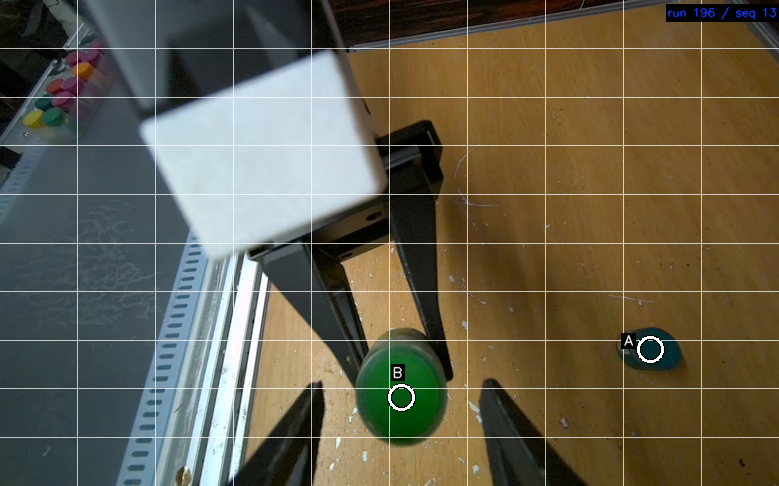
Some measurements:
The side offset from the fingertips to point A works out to 220 millimetres right.
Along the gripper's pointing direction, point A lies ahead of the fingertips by 111 millimetres.
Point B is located 3 millimetres from the end effector's fingertips.
